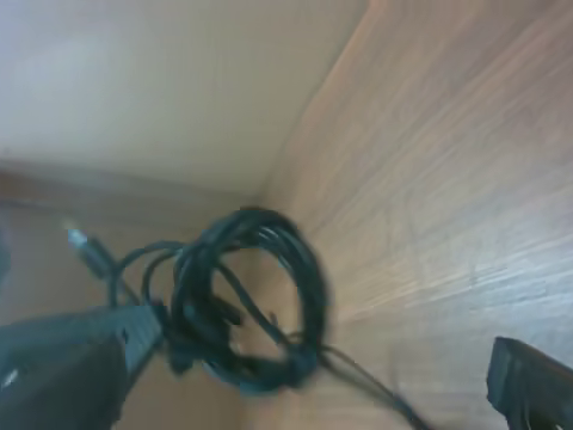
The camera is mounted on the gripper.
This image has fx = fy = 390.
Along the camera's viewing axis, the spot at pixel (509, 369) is 84 millimeters out.
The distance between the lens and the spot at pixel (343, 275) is 448 millimeters.
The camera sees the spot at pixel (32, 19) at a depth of 555 millimeters.
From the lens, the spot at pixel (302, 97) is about 663 millimeters away.
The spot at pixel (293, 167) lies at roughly 716 millimeters from the camera.
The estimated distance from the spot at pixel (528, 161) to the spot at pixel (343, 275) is 259 millimeters.
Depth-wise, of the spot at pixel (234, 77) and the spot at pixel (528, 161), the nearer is the spot at pixel (528, 161).
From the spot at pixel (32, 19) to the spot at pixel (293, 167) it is 438 millimeters.
